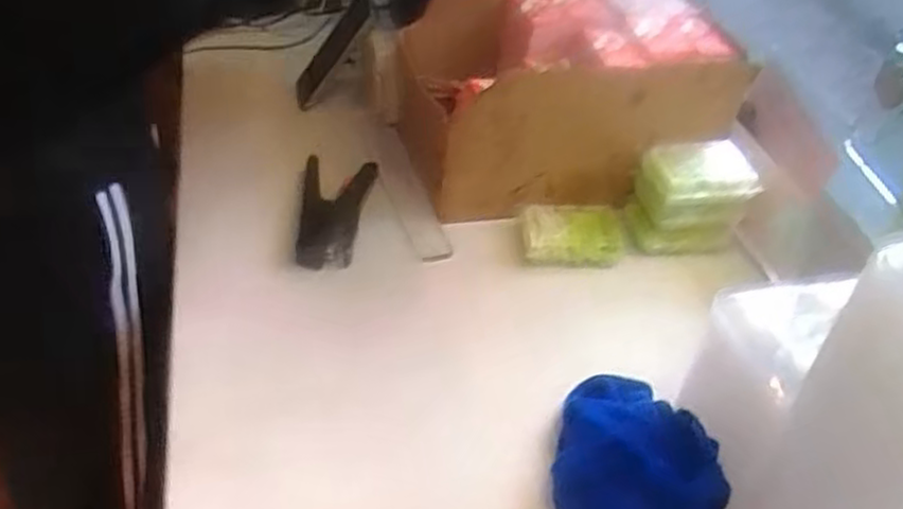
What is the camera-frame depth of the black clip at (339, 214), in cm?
86.4
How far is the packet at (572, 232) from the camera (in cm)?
84.9
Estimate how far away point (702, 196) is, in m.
0.808
